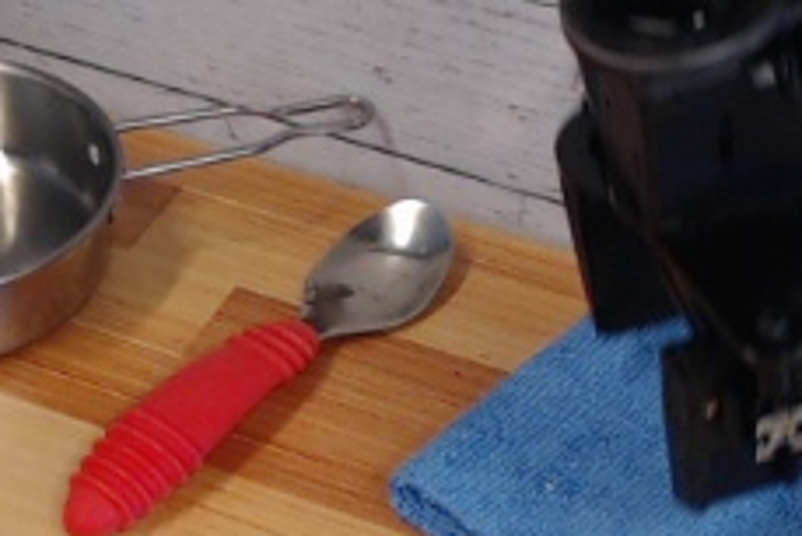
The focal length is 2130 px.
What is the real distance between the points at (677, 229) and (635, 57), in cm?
4.5
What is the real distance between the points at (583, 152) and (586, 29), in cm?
7.0
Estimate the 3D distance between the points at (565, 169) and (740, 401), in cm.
7.4
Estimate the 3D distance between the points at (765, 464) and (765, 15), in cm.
10.3
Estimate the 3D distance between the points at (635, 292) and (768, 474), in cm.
5.7
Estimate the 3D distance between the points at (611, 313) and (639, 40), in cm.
11.2
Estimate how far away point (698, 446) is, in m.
0.413
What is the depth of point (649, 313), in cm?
47.7
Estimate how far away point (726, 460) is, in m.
0.430
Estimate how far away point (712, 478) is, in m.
0.422
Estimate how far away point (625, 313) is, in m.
0.475
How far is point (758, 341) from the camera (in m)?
0.380
